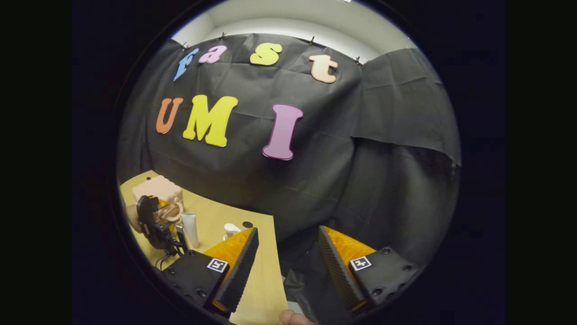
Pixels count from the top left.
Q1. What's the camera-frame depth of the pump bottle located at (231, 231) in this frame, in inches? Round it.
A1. 14

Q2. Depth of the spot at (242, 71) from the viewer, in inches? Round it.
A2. 27

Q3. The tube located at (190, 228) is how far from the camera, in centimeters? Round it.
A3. 35

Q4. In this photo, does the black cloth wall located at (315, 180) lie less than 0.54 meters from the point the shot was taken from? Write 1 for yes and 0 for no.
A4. 0

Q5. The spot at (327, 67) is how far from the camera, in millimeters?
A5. 750

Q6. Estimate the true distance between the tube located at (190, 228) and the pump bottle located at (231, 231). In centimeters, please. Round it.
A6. 16

